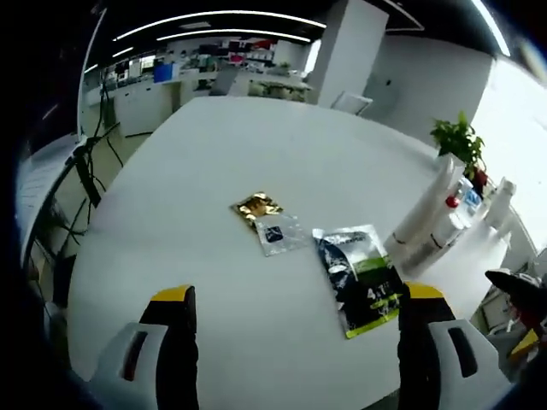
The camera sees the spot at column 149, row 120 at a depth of 1569mm.
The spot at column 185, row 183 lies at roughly 282mm from the camera.
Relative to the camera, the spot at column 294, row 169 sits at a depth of 376mm.
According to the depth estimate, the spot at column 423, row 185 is 502mm from the camera.
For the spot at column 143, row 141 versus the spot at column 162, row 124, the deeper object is the spot at column 143, row 141.
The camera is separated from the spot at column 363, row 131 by 755mm.
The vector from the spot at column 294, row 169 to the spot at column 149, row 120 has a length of 2445mm.
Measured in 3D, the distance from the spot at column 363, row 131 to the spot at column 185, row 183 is 782mm.
